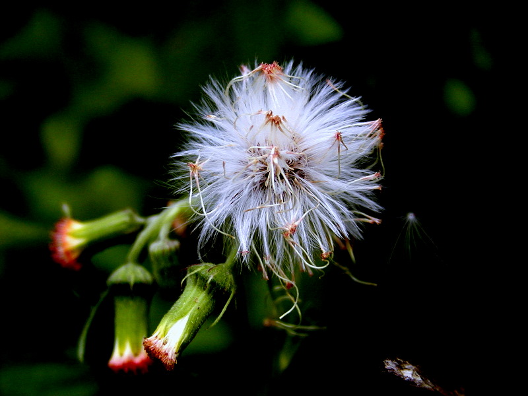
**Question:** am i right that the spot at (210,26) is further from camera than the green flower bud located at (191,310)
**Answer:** Yes.

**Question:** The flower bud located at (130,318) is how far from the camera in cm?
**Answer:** 8.7 cm.

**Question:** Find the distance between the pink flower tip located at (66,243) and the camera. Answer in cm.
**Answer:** 9.3 cm.

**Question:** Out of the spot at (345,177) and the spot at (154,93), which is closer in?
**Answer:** The spot at (345,177).

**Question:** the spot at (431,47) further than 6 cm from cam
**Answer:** Yes.

